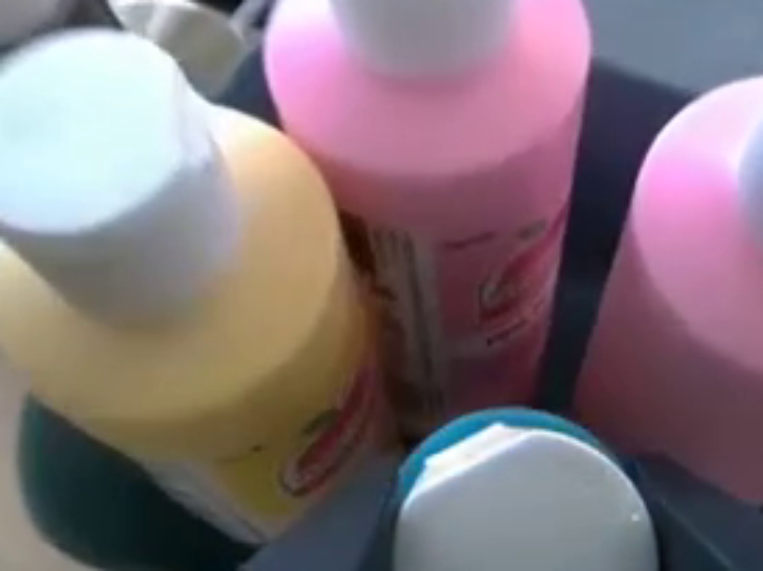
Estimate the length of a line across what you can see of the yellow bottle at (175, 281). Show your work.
Actual size ≈ 4.7 cm
Opposite edges: (75, 422), (280, 134)
Size in the image = √((280 - 75)² + (422 - 134)²) = 354 px
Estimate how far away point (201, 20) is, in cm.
28.3
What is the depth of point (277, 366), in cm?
11.6
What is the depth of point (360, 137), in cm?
12.6
